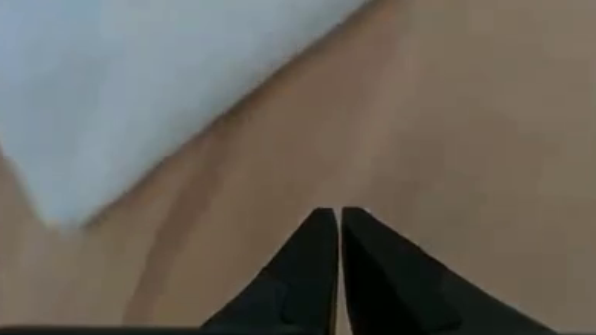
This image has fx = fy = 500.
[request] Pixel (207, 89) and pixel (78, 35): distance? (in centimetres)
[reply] around 5.0 cm
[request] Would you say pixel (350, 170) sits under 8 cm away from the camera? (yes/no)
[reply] no
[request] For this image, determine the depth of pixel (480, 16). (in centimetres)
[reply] around 13.3 cm
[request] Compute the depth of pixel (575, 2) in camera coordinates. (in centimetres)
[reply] around 12.8 cm
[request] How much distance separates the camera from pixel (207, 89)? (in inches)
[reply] around 5.9 in
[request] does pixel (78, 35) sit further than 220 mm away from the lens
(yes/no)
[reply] no
